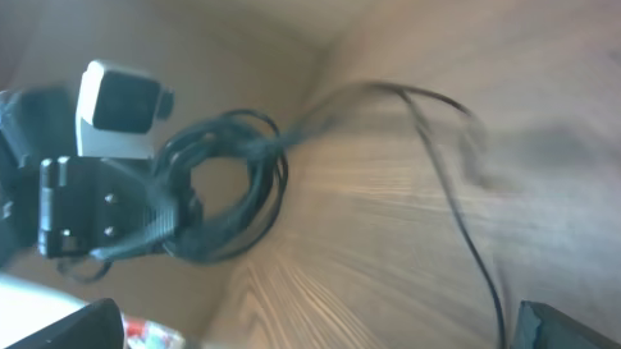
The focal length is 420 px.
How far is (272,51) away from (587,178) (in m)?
0.890

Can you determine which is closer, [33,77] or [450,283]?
[450,283]

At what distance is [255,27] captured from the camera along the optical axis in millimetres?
1023

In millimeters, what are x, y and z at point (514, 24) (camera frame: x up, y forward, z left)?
(132, 356, -180)

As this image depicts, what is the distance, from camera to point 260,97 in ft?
3.344

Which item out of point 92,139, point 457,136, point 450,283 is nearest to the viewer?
point 92,139

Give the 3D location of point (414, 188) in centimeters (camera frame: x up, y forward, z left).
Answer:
(-1.4, 40.3, -10.2)

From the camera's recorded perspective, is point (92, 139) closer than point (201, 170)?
Yes

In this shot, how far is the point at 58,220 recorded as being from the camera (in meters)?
0.268

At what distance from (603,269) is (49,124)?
38.0 cm

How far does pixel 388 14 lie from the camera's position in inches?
26.80

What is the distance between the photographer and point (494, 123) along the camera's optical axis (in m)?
0.331

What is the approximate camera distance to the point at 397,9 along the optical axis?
650mm

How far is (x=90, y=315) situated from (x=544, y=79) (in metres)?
0.320

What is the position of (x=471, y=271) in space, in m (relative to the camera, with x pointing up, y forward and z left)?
(-0.069, 0.291, -0.115)

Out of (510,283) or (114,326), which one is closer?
(114,326)

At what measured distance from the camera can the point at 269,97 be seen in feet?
3.361

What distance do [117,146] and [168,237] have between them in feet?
0.273

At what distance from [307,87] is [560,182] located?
82.4 centimetres

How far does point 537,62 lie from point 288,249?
47.3cm

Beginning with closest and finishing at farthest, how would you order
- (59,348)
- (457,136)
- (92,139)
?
1. (59,348)
2. (92,139)
3. (457,136)

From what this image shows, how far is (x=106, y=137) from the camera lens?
0.288 meters

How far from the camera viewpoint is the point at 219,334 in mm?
886
